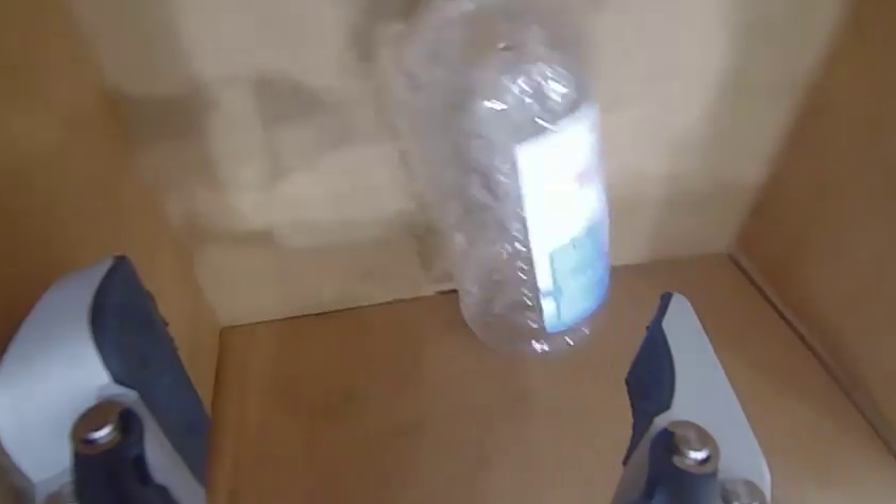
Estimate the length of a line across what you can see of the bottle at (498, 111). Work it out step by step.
Physical size ≈ 5.8 cm
Endpoints: (405, 137), (585, 88)
Size in pixels = √((585 − 405)² + (137 − 88)²) = 187 px
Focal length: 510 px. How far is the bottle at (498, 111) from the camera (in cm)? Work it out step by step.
Depth = focal length × physical size ÷ size in pixels = 510 × 5.8 ÷ 187 = 15.8 cm
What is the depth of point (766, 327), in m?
0.249
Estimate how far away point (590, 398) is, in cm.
22.6
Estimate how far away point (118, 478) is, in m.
0.075
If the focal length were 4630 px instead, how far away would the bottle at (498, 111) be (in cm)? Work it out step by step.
Depth = focal length × physical size ÷ size in pixels = 4630 × 5.8 ÷ 187 = 143.6 cm
